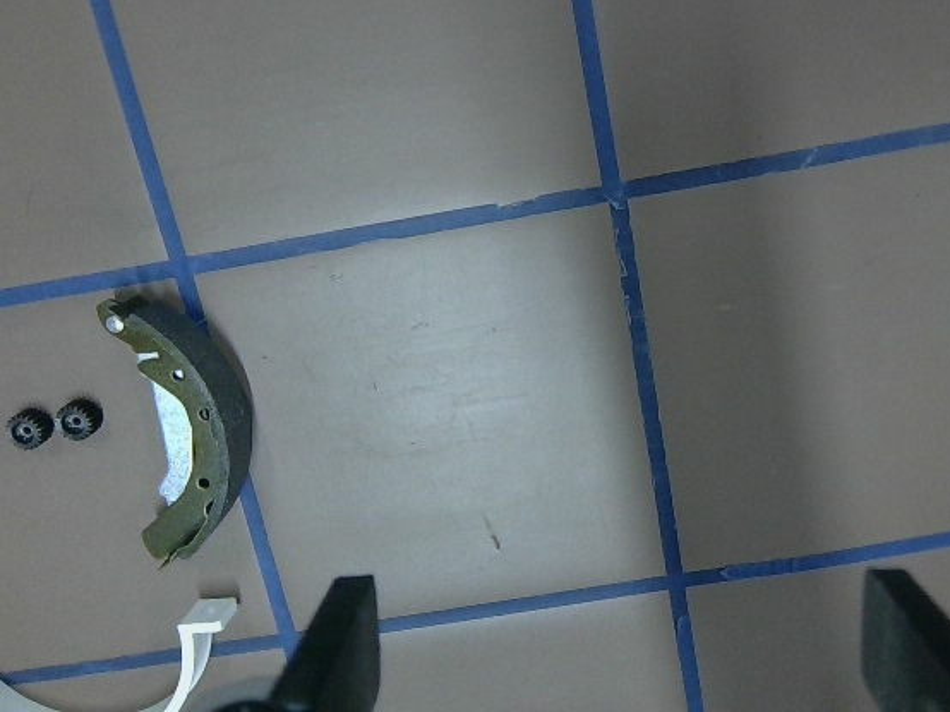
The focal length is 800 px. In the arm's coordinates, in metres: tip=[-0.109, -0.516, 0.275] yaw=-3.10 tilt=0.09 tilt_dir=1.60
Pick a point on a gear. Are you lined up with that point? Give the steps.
Gear: at (31, 428)
Where the gripper would land: (579, 303)
Offset right in the image ≈ -0.309 m
Offset up in the image ≈ -0.062 m
Image right, in the arm's axes = (cos(yaw), sin(yaw)) = (cos(-3.10), sin(-3.10)) = (-0.999, -0.042)
Image up, in the arm's axes = (-sin(yaw), cos(yaw)) = (0.042, -0.999)
Move = offset right * image right + offset up * image up = -0.309 * (-0.999, -0.042) + (-0.062) * (0.042, -0.999) = (0.306, 0.075) m
New position = tip + move = (-0.109, -0.516) + (0.306, 0.075) = (0.197, -0.441) m
Length of the move = sqrt(0.306^2 + 0.075^2) = 0.315 m
Lined up (within 0.02 m)? 0.315 >= 0.02, so no
